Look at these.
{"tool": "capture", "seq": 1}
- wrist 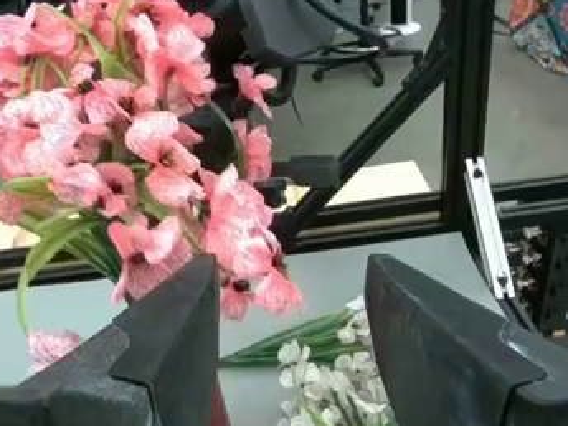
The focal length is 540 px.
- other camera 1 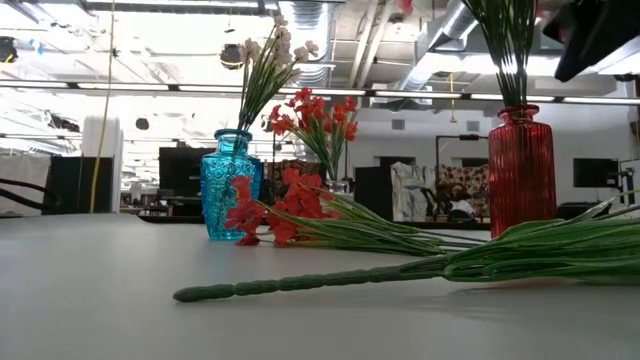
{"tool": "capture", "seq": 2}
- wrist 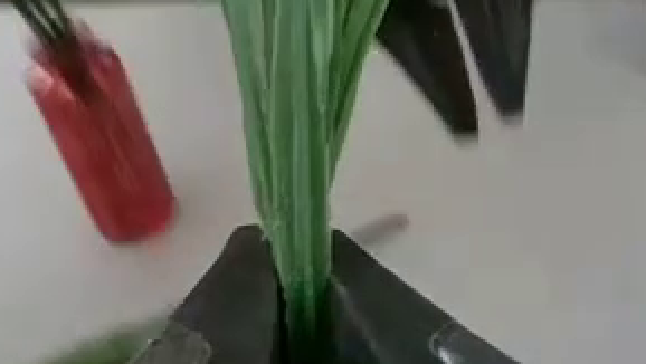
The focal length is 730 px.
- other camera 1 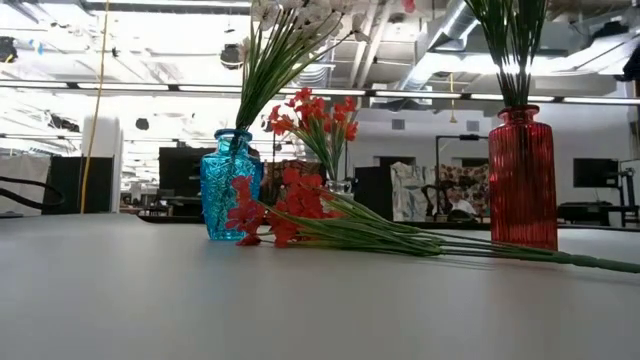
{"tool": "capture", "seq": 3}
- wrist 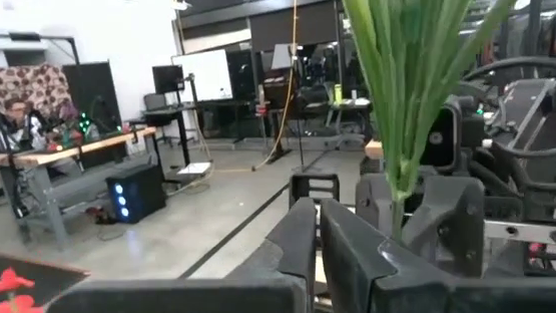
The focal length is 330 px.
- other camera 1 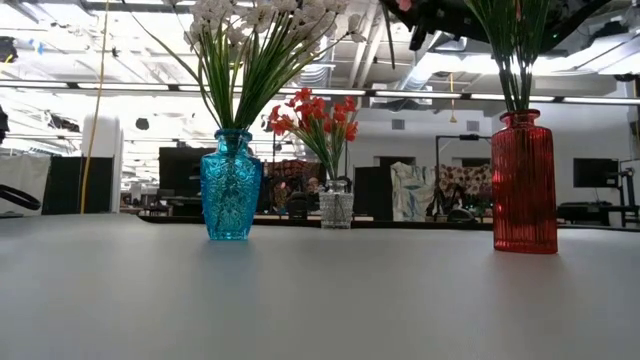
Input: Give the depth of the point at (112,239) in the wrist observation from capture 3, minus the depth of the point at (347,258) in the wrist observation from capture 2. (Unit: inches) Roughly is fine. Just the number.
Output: 114
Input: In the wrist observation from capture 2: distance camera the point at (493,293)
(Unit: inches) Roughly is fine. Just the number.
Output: 15
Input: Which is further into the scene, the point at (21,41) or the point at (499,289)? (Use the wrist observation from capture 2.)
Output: point at (21,41)
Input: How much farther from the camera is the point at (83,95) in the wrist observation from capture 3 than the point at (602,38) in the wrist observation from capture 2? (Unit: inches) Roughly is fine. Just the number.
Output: 130
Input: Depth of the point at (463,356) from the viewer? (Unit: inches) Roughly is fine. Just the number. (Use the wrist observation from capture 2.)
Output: 3
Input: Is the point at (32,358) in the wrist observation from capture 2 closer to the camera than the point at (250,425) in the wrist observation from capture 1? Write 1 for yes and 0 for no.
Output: 1
